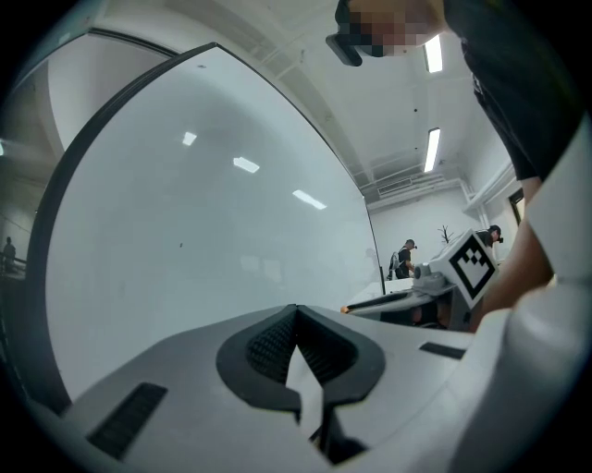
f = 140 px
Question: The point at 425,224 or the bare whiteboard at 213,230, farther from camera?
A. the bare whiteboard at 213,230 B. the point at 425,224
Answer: B

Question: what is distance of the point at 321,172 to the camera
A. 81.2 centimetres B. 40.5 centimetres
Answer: B

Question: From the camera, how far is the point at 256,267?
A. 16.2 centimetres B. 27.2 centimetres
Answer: A

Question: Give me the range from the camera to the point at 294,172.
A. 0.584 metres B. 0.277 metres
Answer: B

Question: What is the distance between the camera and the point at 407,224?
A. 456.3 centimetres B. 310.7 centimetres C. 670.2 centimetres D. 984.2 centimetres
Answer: B

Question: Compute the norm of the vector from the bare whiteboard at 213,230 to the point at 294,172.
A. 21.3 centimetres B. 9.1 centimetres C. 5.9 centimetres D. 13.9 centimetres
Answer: A

